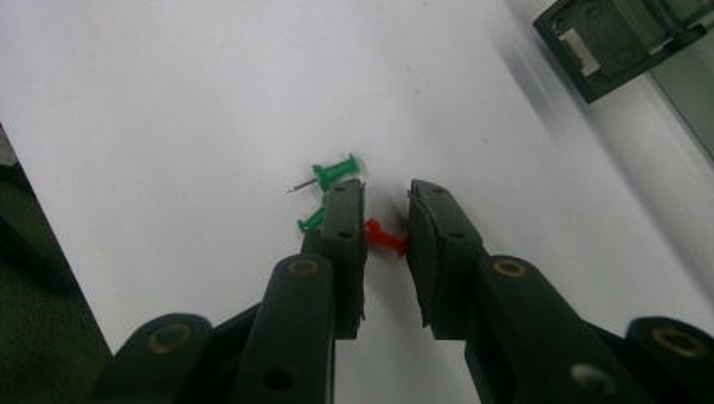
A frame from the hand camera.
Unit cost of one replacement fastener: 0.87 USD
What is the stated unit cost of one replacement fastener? 0.87 USD
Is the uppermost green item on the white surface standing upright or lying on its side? Lying on its side
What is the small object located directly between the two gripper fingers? A red push pin
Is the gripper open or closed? The gripper is open.
Calculate the distance from the white tabletop seen at (169,101) to the red pushpin seen at (384,238). Give it in m. 0.08
